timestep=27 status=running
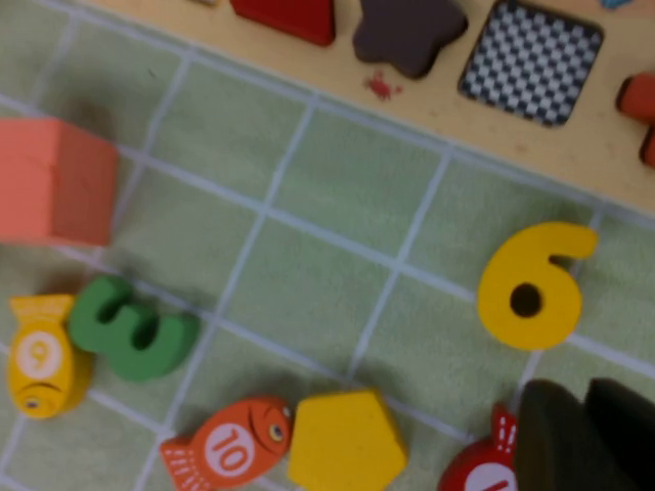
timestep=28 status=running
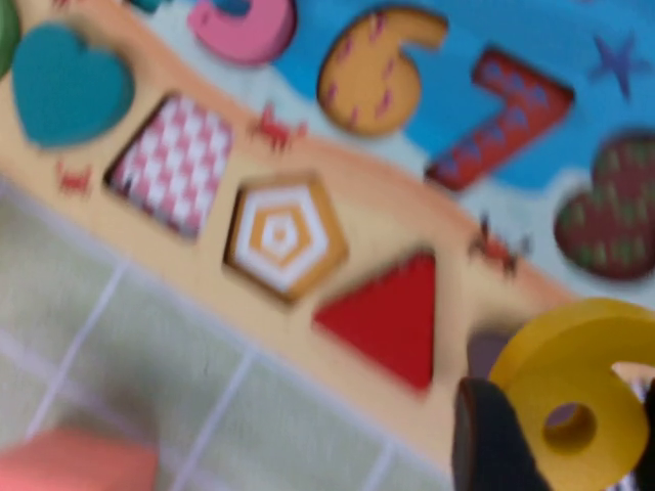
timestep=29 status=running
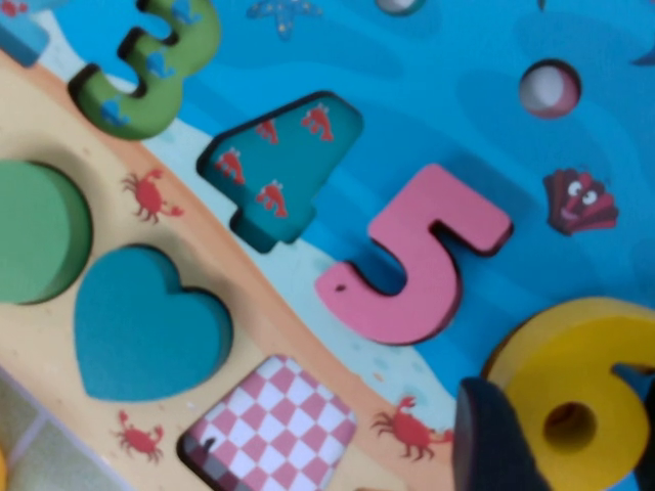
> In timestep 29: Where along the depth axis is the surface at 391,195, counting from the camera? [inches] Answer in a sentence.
The camera is 5.2 inches from the surface at 391,195.
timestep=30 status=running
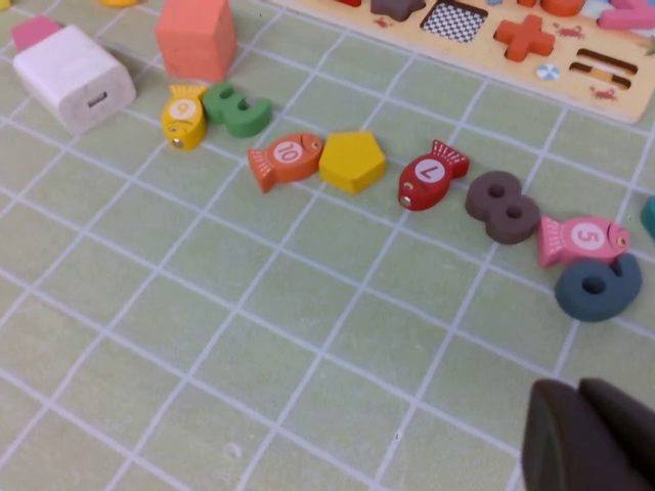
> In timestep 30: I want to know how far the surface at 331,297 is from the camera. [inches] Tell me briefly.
Depth: 11.9 inches.
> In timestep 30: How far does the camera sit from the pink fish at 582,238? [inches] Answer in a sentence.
Its depth is about 11.9 inches.
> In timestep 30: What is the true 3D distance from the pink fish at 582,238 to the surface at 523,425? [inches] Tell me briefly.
3.8 inches or so.
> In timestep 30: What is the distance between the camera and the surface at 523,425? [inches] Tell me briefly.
10.5 inches or so.
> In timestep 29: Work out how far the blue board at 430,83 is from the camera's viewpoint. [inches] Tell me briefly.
Roughly 5.3 inches.
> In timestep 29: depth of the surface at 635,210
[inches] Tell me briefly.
Looks like 4.9 inches.
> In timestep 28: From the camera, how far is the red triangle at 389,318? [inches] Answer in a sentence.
It's about 6.5 inches away.
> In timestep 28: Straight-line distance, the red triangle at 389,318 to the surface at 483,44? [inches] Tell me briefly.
Straight line: 3.1 inches.
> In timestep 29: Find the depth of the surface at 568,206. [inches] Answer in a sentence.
It's 5.0 inches away.
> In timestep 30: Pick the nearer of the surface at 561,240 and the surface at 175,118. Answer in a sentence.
Pretty sure it's the surface at 561,240.
